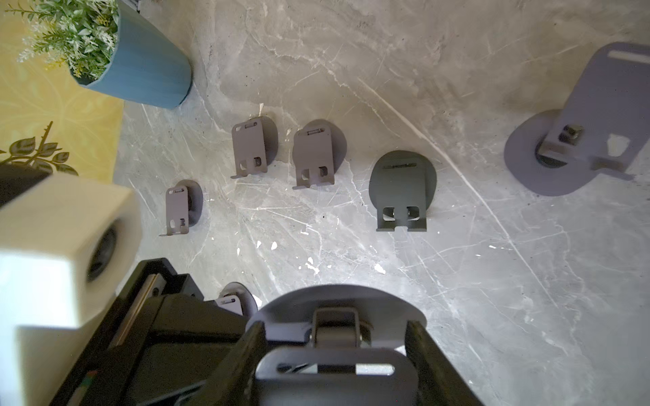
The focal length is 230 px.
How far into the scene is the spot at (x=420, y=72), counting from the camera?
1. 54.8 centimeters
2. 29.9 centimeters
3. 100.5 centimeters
2
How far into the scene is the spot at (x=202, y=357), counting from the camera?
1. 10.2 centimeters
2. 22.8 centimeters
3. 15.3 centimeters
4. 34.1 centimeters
1
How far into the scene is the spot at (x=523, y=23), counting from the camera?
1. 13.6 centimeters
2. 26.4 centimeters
2
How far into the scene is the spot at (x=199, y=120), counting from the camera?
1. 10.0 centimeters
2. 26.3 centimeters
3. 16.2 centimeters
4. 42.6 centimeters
4
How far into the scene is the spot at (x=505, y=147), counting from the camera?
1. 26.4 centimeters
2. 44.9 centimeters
1
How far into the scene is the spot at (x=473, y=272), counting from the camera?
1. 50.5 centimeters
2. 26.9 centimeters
2
